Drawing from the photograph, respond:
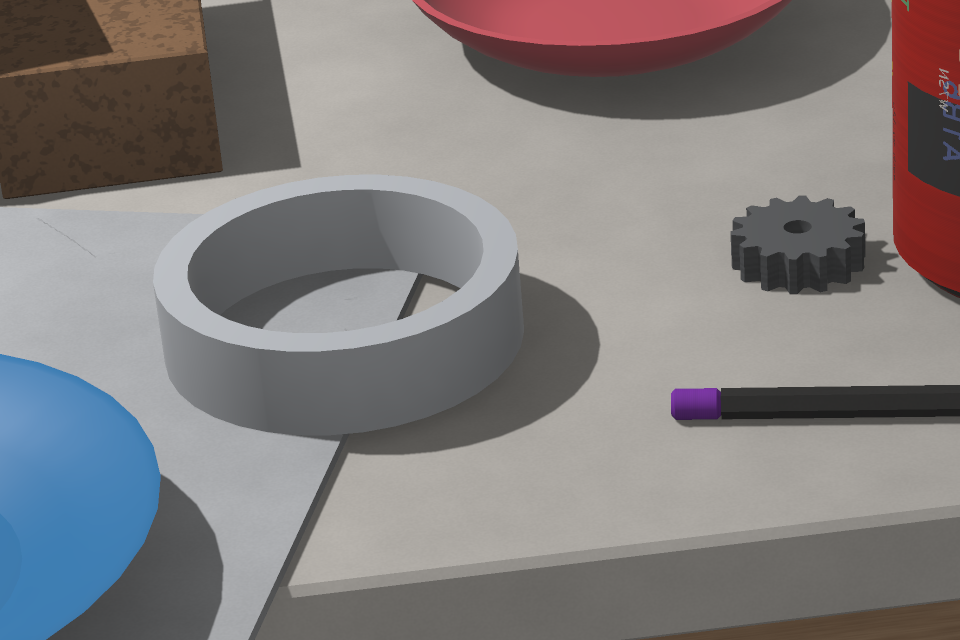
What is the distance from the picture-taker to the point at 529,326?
77.0 centimetres

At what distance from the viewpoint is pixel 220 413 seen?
73.4 centimetres

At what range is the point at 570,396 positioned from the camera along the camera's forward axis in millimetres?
738

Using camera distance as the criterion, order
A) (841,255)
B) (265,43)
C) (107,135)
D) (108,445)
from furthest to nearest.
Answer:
(265,43) → (107,135) → (841,255) → (108,445)

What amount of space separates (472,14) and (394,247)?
15.6 centimetres

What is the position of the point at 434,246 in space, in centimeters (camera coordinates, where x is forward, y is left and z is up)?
(78.5, 1.2, 2.0)

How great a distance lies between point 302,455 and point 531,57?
0.197 m

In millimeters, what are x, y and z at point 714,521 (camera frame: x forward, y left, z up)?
(685, -54, -47)

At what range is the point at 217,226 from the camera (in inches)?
30.45

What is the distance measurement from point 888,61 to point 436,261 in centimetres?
18.3

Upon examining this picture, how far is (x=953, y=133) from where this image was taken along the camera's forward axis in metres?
0.736

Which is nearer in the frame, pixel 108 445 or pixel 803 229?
pixel 108 445

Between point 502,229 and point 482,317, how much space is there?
0.125 ft

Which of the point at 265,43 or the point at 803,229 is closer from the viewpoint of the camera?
the point at 803,229

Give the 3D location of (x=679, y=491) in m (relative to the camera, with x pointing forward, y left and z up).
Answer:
(0.697, -0.047, -0.041)

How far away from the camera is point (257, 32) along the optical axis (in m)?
0.947

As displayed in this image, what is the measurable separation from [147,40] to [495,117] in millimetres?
107

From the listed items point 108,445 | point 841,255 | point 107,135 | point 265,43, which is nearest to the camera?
point 108,445

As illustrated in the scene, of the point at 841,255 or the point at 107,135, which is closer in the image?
the point at 841,255

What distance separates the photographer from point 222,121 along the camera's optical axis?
89.1 centimetres

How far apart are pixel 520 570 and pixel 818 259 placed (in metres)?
0.142

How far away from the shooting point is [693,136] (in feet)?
2.817

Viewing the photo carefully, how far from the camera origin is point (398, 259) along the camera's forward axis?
79.4cm
